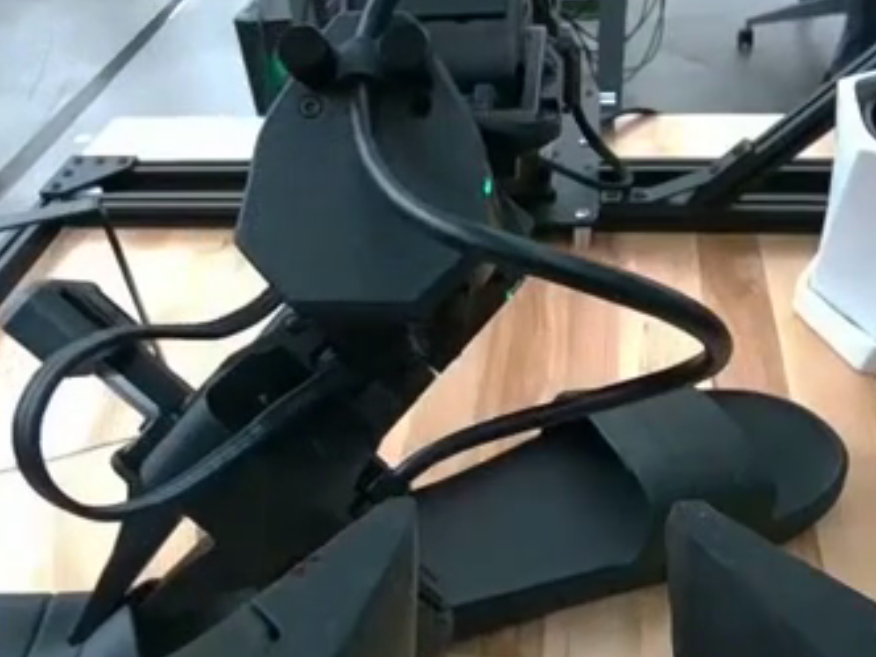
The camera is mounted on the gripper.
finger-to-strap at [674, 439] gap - 11.8 inches
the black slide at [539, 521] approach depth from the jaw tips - 10.7 inches
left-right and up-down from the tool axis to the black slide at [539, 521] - right: 0.7 inches; down: 5.6 inches
